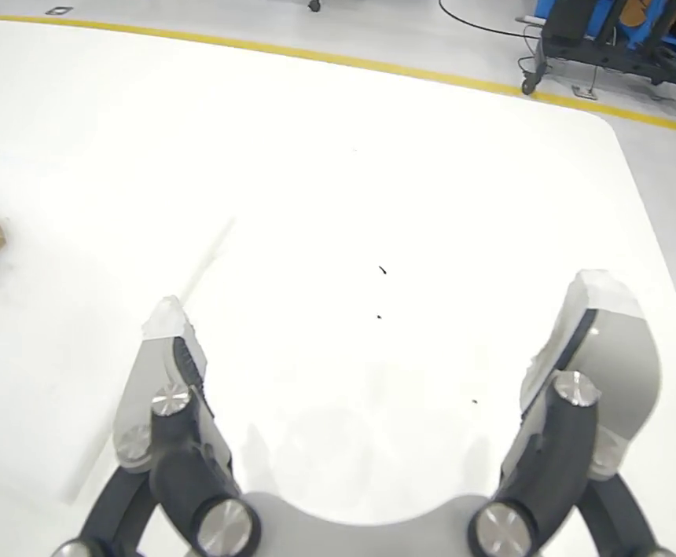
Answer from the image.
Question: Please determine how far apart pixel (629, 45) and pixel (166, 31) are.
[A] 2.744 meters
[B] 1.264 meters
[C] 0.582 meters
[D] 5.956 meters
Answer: [A] 2.744 meters

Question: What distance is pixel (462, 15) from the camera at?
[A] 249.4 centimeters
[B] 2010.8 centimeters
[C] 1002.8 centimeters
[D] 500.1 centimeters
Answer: [A] 249.4 centimeters

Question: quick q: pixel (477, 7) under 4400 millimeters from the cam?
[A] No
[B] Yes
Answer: [B] Yes

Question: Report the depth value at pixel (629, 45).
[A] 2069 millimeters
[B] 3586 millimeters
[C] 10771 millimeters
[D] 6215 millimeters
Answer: [A] 2069 millimeters

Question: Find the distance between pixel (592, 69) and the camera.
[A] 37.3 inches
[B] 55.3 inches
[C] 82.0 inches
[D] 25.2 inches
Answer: [C] 82.0 inches

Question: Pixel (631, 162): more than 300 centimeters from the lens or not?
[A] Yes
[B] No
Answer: [B] No

